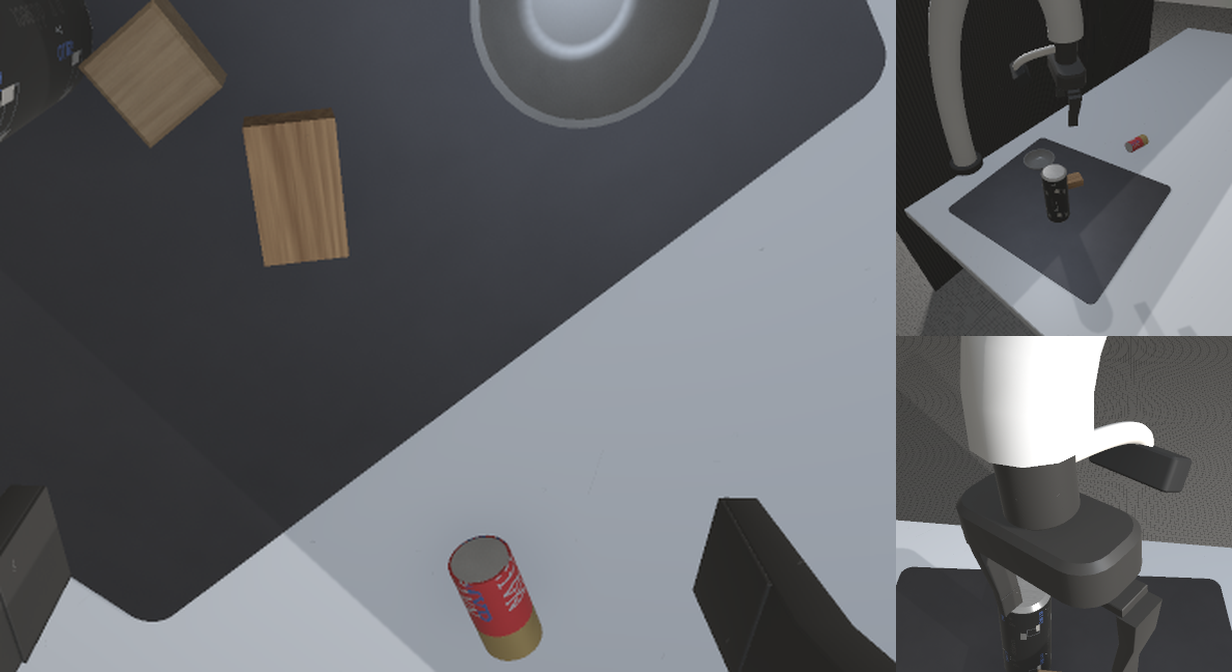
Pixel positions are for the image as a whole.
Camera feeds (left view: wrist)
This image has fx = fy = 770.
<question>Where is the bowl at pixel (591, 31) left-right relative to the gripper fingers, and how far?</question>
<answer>Compared with the fingertips, the bowl at pixel (591, 31) sits off to the side by 7.1 cm to the right.</answer>
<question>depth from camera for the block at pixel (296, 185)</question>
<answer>The block at pixel (296, 185) sits 28.1 cm from the camera.</answer>
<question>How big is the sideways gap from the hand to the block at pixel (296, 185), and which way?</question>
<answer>Lining my fingers up with the block at pixel (296, 185) takes a sideways move of 3.5 cm to the left.</answer>
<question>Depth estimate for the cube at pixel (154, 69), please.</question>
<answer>The cube at pixel (154, 69) is at a depth of 24.6 cm.</answer>
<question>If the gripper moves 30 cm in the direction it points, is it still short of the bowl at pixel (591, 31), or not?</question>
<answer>Nope</answer>
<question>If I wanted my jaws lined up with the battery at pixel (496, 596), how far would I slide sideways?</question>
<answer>The horizontal offset in the image from the tool tip to the battery at pixel (496, 596) is 5.4 cm to the right.</answer>
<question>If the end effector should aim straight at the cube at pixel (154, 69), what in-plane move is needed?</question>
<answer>For a straight-on approach to the cube at pixel (154, 69), shift the end effector 7.6 cm to the left and 4.3 cm up.</answer>
